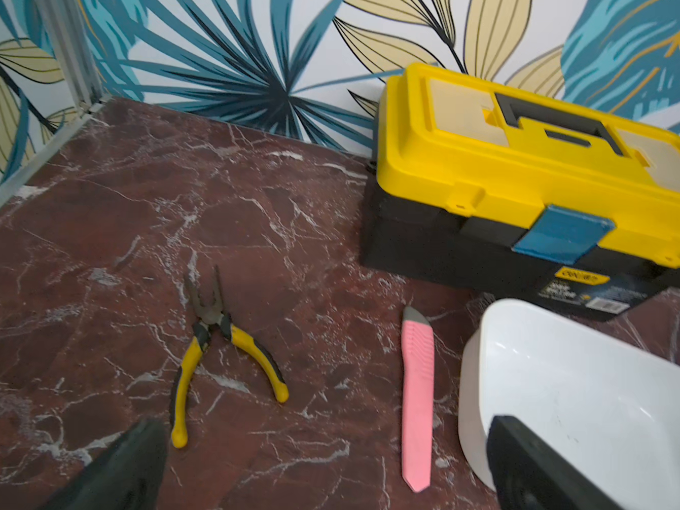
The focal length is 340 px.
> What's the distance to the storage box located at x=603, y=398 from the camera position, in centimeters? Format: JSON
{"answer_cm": 38.6}
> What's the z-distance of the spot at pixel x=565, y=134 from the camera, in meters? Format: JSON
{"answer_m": 0.343}
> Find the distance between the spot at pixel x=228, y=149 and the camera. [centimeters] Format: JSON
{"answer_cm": 49.3}
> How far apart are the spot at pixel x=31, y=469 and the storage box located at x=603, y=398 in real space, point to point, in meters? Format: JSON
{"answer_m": 0.528}
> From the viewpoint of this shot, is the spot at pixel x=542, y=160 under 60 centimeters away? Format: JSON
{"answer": true}
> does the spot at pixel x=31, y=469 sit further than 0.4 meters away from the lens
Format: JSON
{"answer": false}
